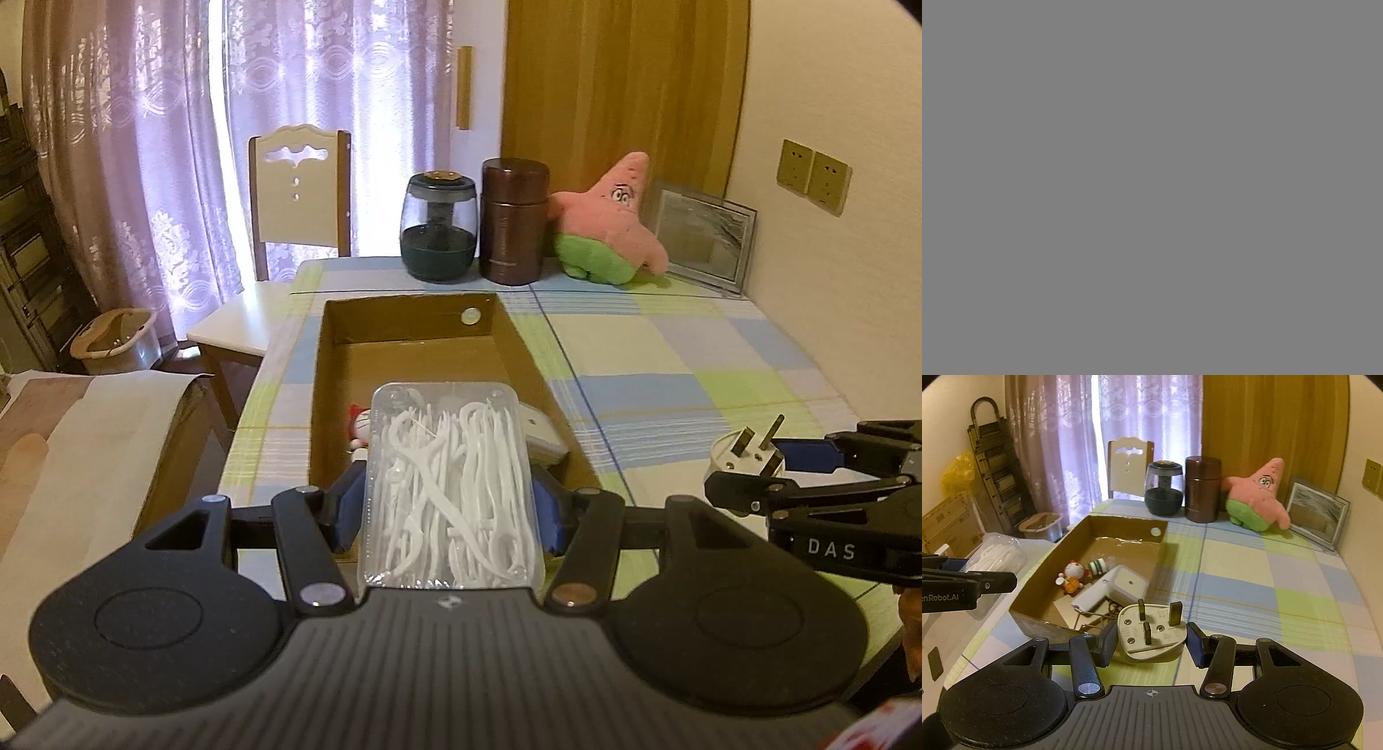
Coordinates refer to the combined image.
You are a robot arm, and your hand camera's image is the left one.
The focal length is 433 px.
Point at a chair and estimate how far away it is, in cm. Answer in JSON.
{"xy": [299, 197], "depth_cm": 120.6}
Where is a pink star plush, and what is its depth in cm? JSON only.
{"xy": [611, 229], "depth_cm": 62.4}
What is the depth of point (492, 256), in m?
0.672
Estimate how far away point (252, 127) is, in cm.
123.4
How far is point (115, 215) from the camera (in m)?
1.293
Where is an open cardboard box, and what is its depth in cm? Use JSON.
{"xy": [403, 324], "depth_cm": 53.0}
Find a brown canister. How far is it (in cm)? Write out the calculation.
Pixel: (514, 223)
Edge pixels: (479, 221), (548, 223)
Size in the image = sqrt((548 - 479)^2 + (223 - 221)^2) = 69 px
Real size: about 10.8 cm
Depth = focal length * real size / size in the image = 433 * 10.8 / 69 = 67.8 cm
